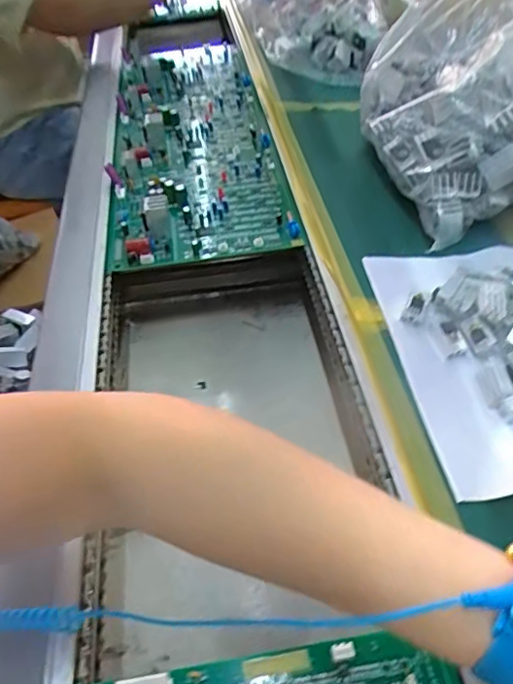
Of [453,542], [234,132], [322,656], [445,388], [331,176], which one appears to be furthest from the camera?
[234,132]

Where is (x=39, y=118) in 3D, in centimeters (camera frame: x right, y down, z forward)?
(-45.7, -47.2, 113.5)

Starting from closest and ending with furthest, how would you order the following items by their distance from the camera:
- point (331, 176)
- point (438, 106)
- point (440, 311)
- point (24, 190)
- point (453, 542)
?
1. point (453, 542)
2. point (440, 311)
3. point (438, 106)
4. point (331, 176)
5. point (24, 190)

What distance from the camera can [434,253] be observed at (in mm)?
484

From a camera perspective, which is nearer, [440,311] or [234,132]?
[440,311]

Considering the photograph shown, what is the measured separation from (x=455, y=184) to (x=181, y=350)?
0.334m

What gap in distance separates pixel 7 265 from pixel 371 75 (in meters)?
0.602

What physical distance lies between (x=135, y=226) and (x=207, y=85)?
1.147 feet

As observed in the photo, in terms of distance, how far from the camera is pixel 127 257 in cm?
50.5

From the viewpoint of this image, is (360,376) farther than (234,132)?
No

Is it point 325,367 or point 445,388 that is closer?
point 445,388

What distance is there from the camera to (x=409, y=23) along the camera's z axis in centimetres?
52.6

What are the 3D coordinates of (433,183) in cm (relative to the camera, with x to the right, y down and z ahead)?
(15.4, -13.8, 46.8)

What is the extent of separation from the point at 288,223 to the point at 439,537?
367mm

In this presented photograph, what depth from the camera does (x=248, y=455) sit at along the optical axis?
240mm

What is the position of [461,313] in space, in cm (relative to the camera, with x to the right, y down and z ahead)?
(15.2, -2.1, 40.1)

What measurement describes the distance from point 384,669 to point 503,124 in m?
0.415

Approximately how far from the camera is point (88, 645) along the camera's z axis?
290 mm

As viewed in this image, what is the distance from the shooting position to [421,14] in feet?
1.687

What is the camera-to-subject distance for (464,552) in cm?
20.8

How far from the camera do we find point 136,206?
23.25 inches

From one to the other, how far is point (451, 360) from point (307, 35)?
24.59 inches

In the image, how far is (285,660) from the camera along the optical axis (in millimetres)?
275
